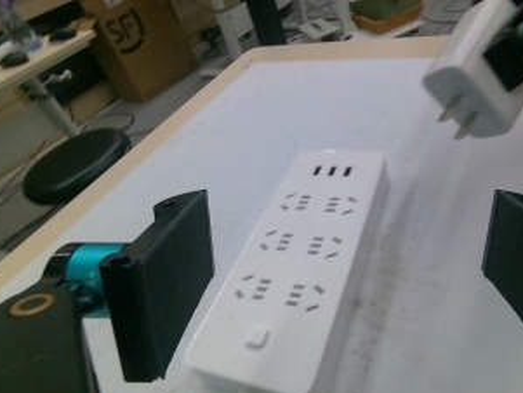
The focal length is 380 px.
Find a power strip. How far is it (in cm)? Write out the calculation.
Location: (294, 279)
Endpoints: (240, 256), (357, 291)
Size in pixels = √((357 − 240)² + (291 − 256)²) = 122 px
Actual size ≈ 8.9 cm
Distance = focal length × actual size / size in pixels = 380 × 8.9 / 122 = 27.7 cm
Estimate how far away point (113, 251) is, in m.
0.08
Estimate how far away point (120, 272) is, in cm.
6.9
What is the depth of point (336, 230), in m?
0.28
